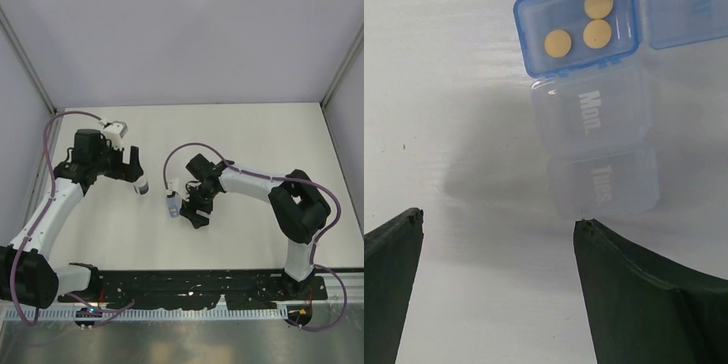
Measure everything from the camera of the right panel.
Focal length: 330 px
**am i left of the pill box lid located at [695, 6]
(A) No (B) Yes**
B

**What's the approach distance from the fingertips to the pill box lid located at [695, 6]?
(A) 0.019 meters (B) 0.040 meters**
B

